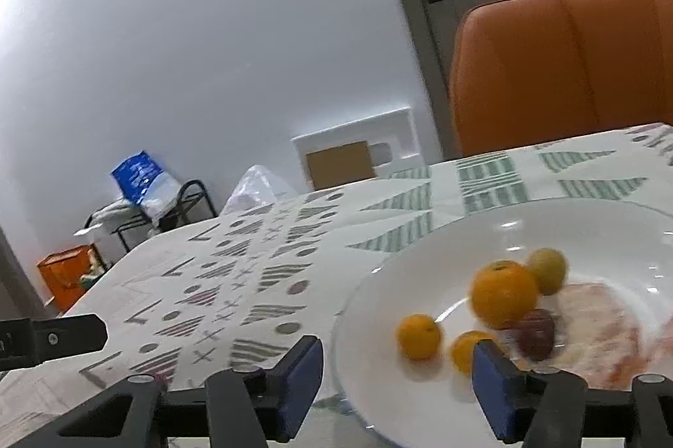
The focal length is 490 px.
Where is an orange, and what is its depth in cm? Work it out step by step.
Location: (505, 294)
Edge pixels: (476, 314), (528, 271)
Size in pixels = √((528 − 476)² + (314 − 271)²) = 67 px
Actual size ≈ 3.7 cm
Depth = focal length × actual size ÷ size in pixels = 490 × 3.7 ÷ 67 = 27.1 cm
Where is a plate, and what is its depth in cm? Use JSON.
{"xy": [660, 267], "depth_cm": 24.1}
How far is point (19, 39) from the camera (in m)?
1.692
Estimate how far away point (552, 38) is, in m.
0.707
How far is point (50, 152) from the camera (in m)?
1.962
